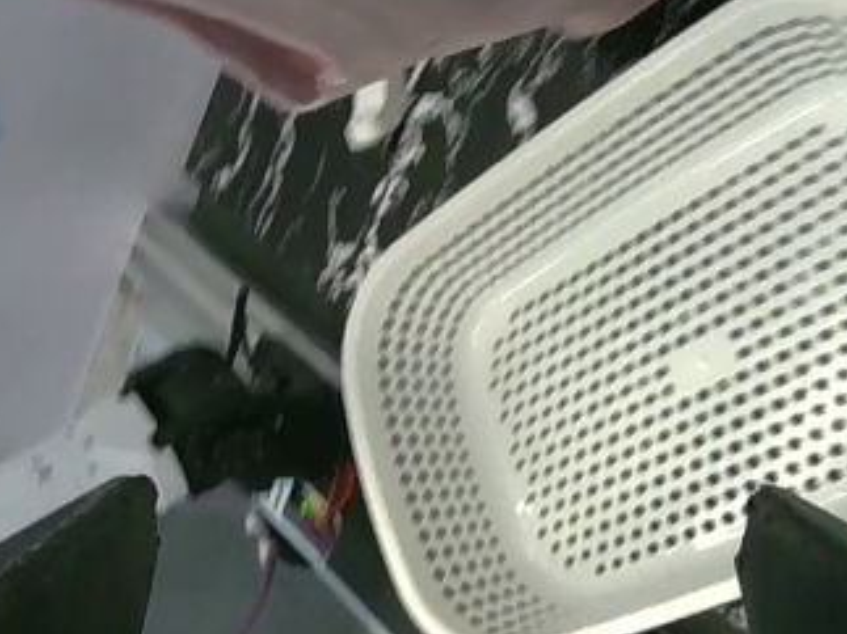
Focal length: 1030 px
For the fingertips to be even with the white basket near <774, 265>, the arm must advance 29.2 cm.
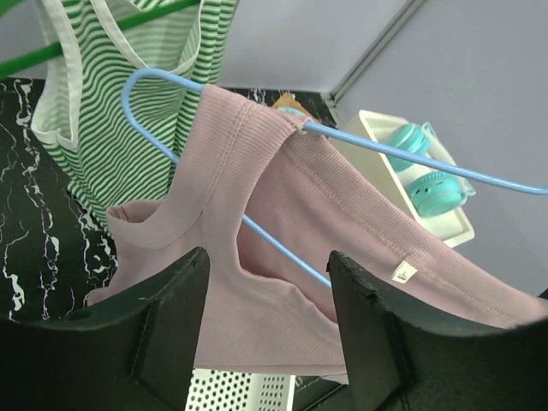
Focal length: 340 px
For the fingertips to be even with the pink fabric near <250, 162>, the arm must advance 4.4 cm.
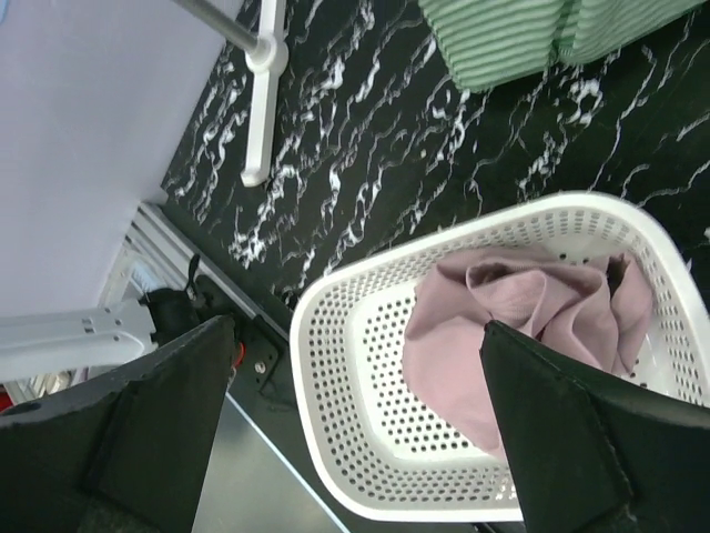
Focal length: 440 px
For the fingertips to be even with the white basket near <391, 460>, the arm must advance 6.9 cm.
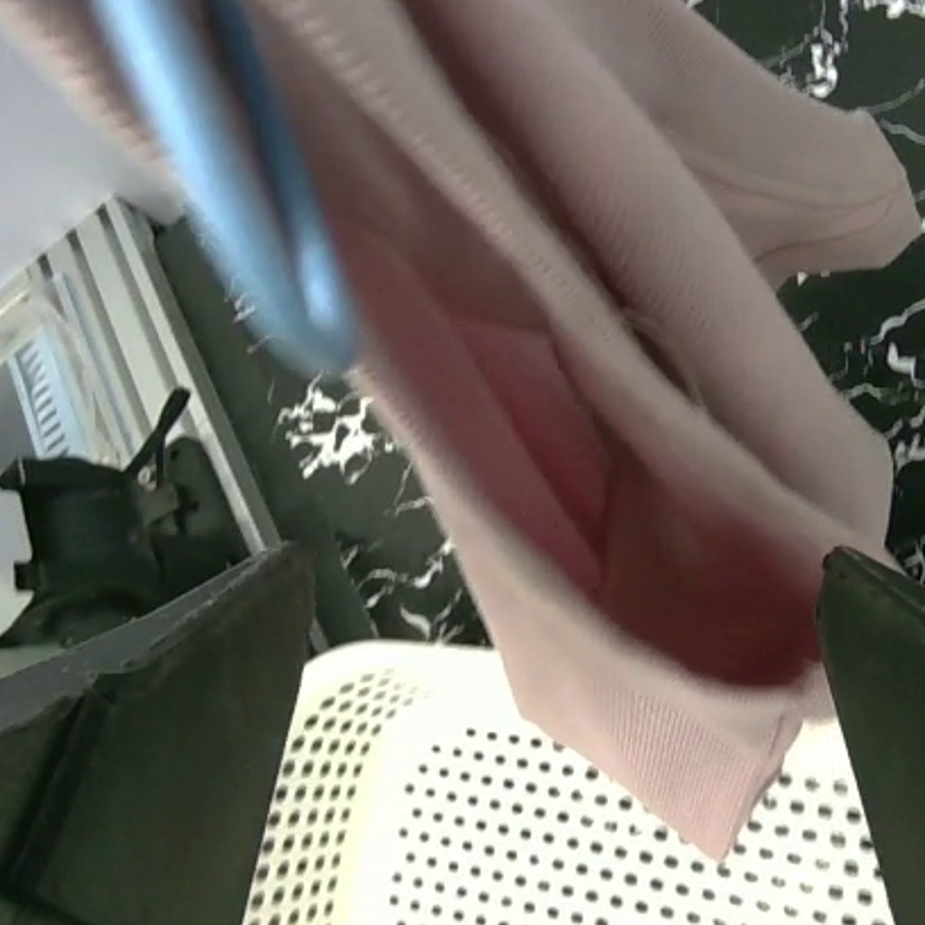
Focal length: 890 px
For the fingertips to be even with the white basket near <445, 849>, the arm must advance 5.1 cm.
